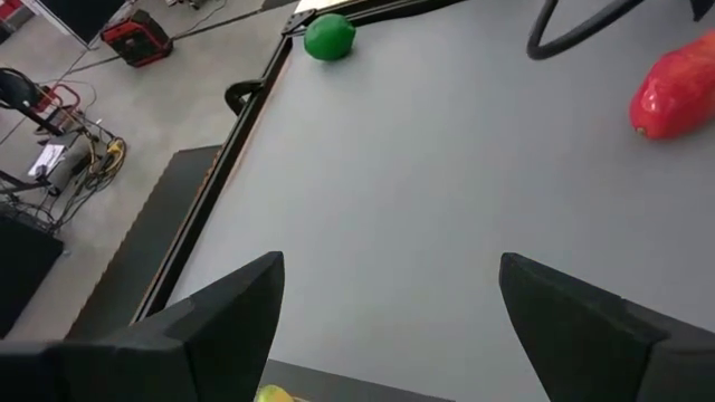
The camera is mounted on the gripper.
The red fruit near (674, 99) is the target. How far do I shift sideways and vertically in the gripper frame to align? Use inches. 9.7 inches to the right, then 1.4 inches up
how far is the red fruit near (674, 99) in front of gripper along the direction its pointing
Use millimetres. 209 millimetres
